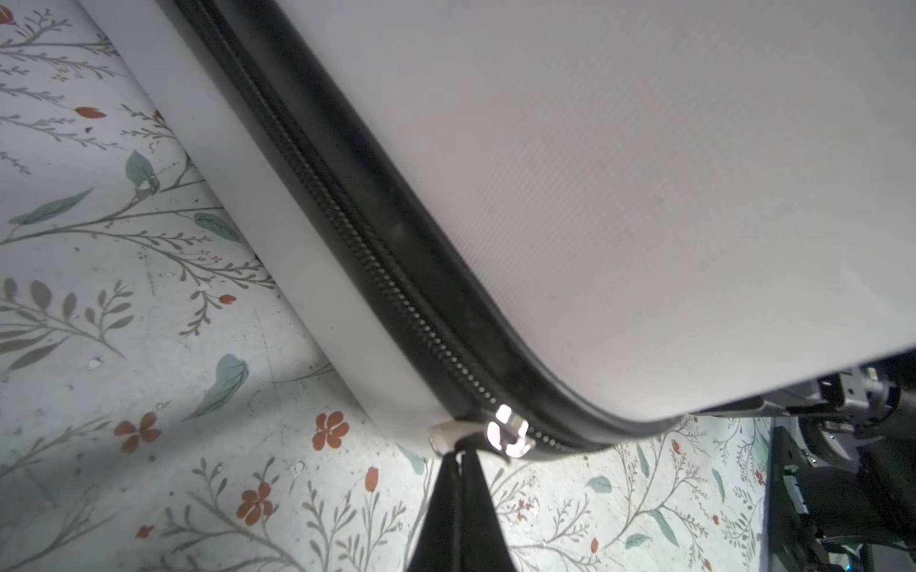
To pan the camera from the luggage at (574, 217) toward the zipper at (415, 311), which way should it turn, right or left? left
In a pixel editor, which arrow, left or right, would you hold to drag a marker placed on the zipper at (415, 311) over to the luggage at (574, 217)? right
